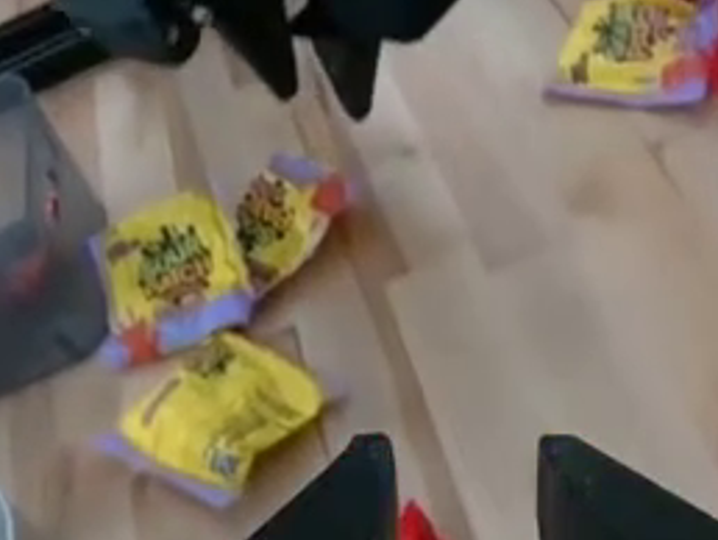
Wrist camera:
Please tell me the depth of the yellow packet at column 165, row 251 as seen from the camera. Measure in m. around 0.433m
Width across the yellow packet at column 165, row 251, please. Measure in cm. around 6.8cm
